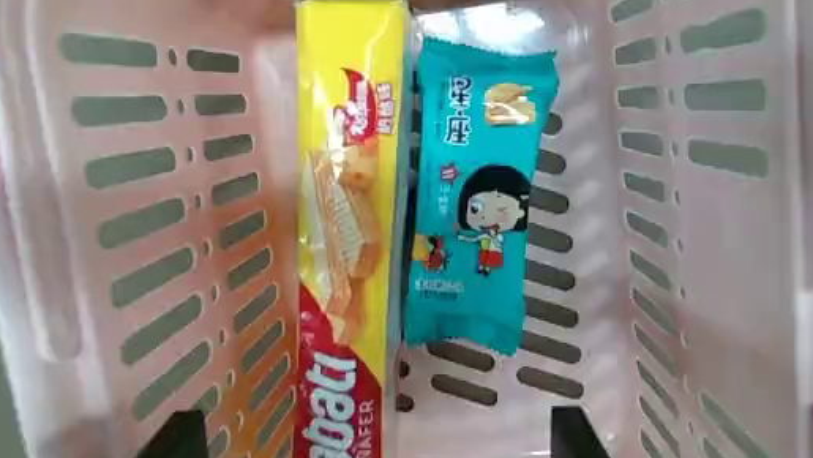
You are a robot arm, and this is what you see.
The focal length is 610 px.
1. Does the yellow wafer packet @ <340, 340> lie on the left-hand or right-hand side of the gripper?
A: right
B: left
B
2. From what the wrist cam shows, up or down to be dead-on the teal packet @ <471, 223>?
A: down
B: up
B
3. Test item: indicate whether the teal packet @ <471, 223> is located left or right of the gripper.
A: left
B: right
B
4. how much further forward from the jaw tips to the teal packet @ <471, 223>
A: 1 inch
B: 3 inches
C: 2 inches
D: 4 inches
D
